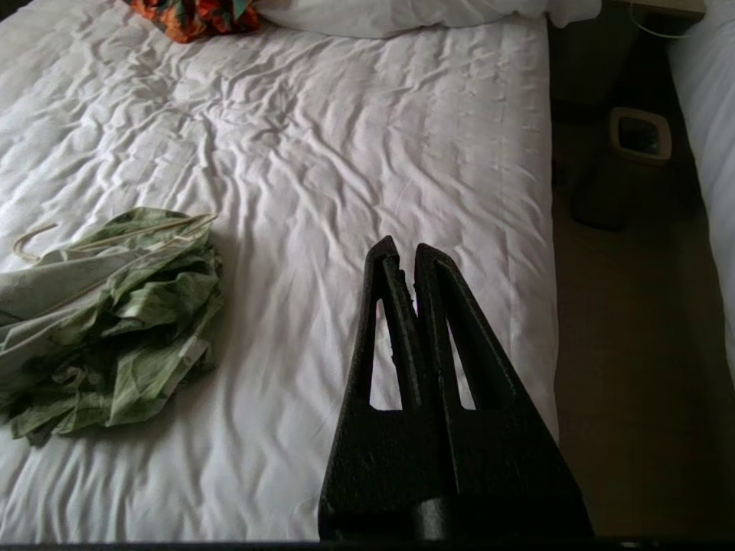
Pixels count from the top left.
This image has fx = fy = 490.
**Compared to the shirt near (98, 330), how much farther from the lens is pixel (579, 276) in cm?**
91.3cm

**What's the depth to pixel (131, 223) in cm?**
69.4cm

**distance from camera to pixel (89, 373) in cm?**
54.5cm

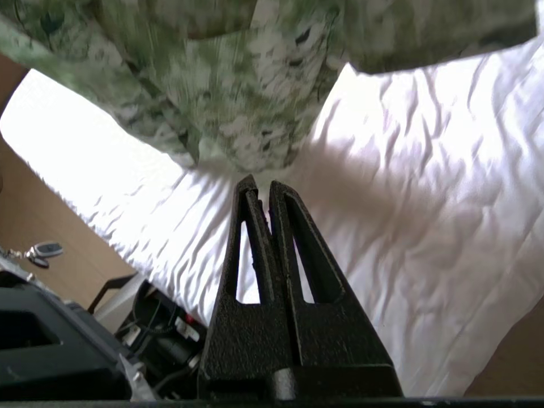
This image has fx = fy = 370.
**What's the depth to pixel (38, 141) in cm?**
82.0cm

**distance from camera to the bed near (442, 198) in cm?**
66.3cm

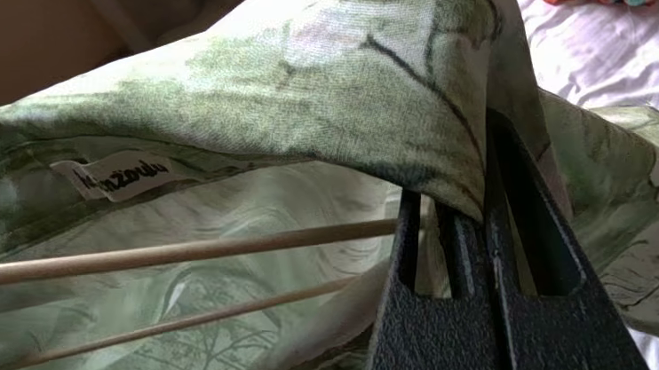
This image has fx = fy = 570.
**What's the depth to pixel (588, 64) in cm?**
83.0cm

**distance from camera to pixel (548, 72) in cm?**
83.8cm

